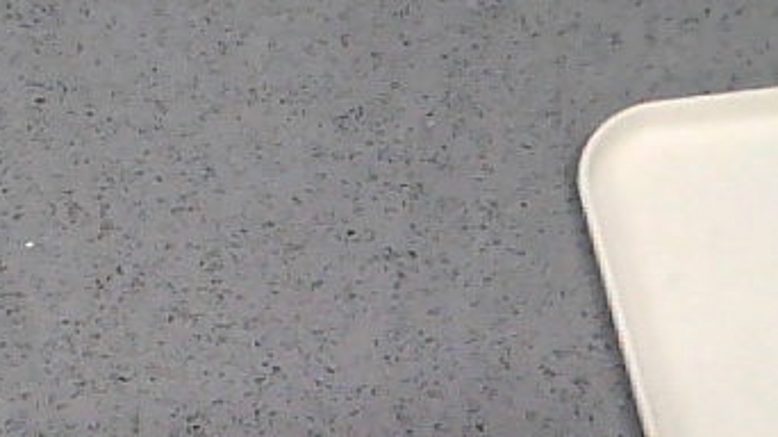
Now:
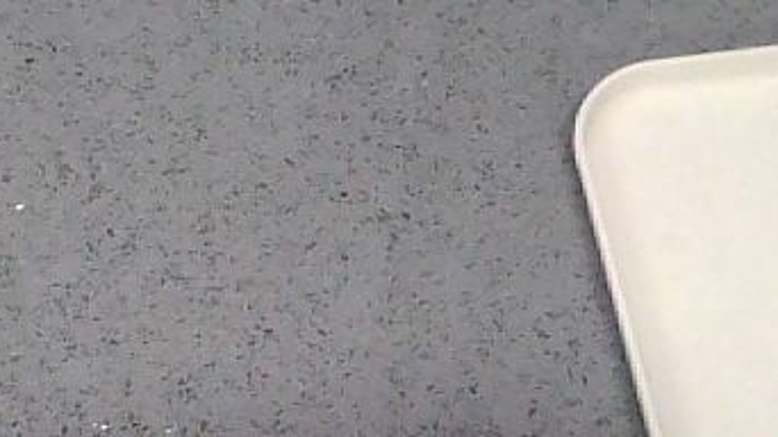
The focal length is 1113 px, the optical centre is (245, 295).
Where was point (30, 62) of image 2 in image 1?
[41, 102]
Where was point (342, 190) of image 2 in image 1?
[349, 228]
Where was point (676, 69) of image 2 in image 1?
[680, 110]
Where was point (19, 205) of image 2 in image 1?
[29, 243]
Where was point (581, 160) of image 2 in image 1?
[586, 199]
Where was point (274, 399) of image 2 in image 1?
[281, 436]
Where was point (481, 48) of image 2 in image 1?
[486, 89]
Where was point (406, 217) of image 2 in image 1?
[412, 255]
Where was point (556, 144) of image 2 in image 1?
[561, 184]
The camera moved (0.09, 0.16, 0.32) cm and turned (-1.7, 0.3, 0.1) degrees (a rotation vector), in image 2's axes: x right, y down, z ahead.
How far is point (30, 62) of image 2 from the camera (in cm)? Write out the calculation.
In image 1: (41, 102)
Lens distortion: small
Without the rotation = (41, 102) rotated by (1.7, -0.3, -0.1) degrees = (33, 68)
Disparity in y = 68 - 62 = 6 px, too small to triangulate
Depth ≈ 45.1 cm
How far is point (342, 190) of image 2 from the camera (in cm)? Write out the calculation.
In image 1: (349, 228)
Lens distortion: small
Without the rotation = (349, 228) rotated by (1.7, -0.3, -0.1) degrees = (343, 195)
Disparity in y = 195 - 190 = 5 px, too small to triangulate
Depth ≈ 41.8 cm
